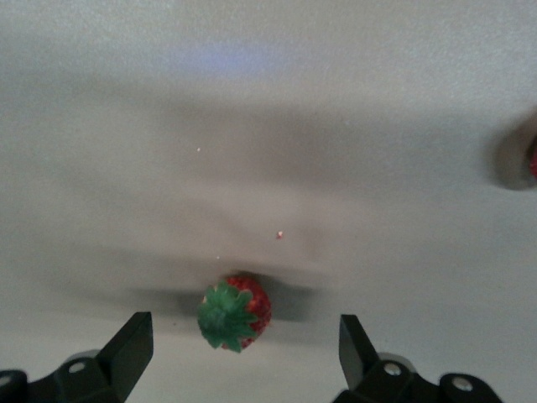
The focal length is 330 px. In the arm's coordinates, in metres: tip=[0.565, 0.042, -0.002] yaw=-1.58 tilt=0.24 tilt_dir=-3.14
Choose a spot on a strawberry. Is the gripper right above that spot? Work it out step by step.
Strawberry: at (233, 311)
Spot straight below the gripper: (249, 316)
Offset right in the image ≈ -0.004 m
Offset up in the image ≈ 0.023 m
Image right, in the arm's axes = (cos(yaw), sin(yaw)) = (cos(-1.58), sin(-1.58)) = (-0.009, -1.000)
Image up, in the arm's axes = (-sin(yaw), cos(yaw)) = (1.000, -0.009)
Move = offset right × image right + offset up × image up = -0.004 × (-0.009, -1.000) + 0.023 × (1.000, -0.009) = (0.023, 0.004) m
New position = tip + move = (0.565, 0.042) + (0.023, 0.004) = (0.588, 0.046) m
Distance to move = √(0.023² + 0.004²) = 0.023 m
Lined up (within 0.02 m)? 0.023 ≥ 0.02, so no
